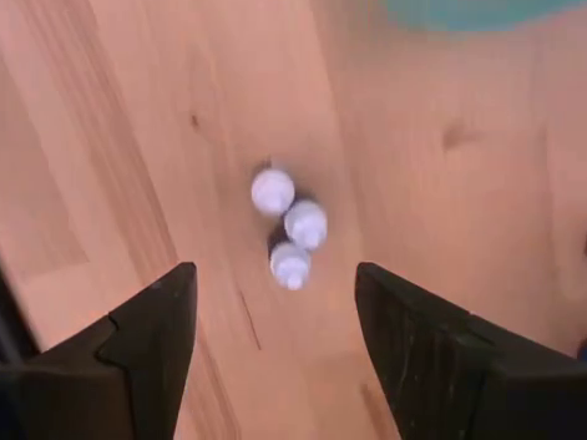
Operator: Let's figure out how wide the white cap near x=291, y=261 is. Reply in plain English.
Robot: The width across the white cap near x=291, y=261 works out to 1.6 cm.
